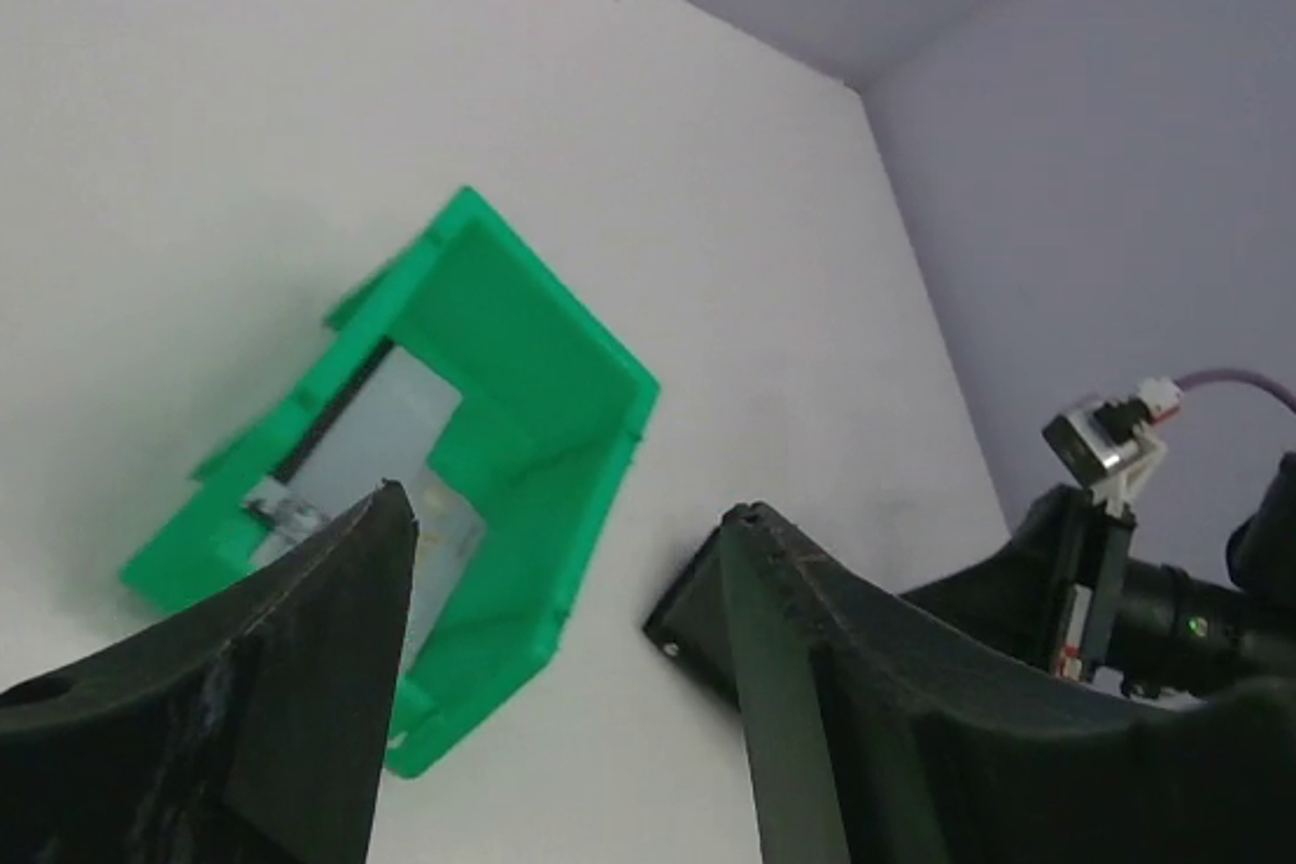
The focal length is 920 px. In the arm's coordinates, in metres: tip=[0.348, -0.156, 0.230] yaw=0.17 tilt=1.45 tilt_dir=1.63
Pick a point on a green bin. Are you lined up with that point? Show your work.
Green bin: at (537, 443)
Spot straight below the gripper: (121, 713)
Gap right in the picture ≈ 0.140 m
Gap up in the picture ≈ 0.137 m
Picture right, in the arm's axes = (cos(yaw), sin(yaw)) = (cos(0.17), sin(0.17)) = (0.986, 0.169)
Picture up, in the arm's axes = (-sin(yaw), cos(yaw)) = (-0.169, 0.986)
Move = gap right · picture right + gap up · picture up = 0.140 · (0.986, 0.169) + 0.137 · (-0.169, 0.986) = (0.115, 0.159) m
New position = tip + move = (0.348, -0.156) + (0.115, 0.159) = (0.463, 0.003) m
Distance to move = √(0.115² + 0.159²) = 0.196 m
Lined up (within 0.02 m)? 0.196 ≥ 0.02, so no
